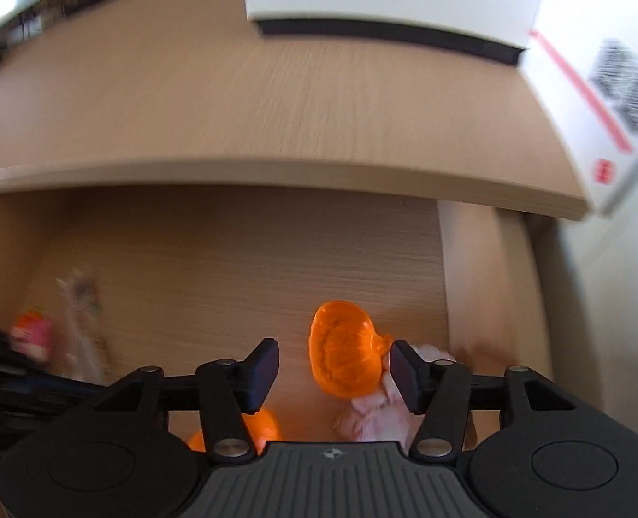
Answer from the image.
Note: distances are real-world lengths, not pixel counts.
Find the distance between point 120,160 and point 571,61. Approx. 26.4 cm
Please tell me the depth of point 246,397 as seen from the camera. Approx. 8.2 cm
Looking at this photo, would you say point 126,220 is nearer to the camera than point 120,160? No
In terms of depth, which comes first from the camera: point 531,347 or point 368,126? Point 531,347
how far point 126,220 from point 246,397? Approx. 26.6 cm
